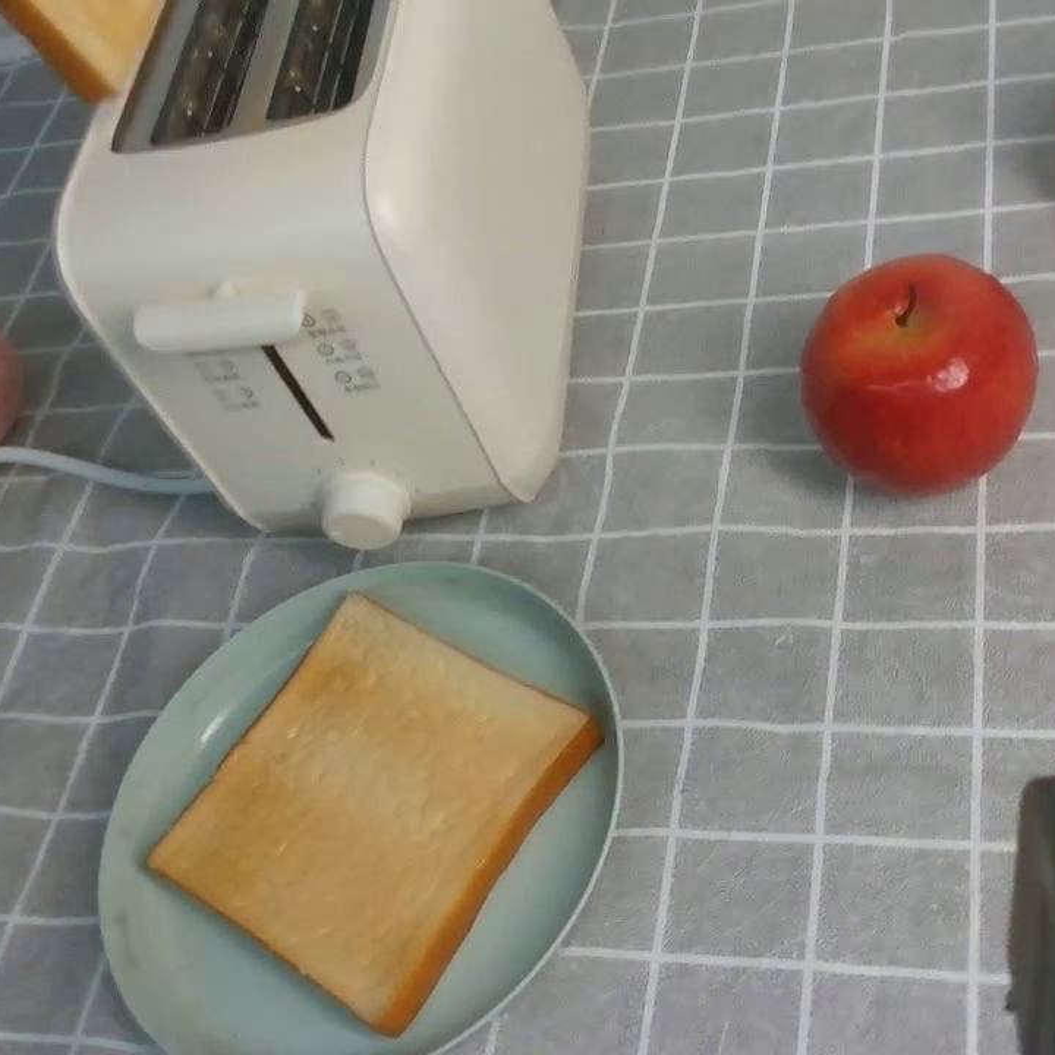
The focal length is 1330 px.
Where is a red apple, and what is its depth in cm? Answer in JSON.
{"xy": [920, 368], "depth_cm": 43.4}
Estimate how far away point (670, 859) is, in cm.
43.4
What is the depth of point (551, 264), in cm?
52.3
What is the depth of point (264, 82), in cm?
44.3
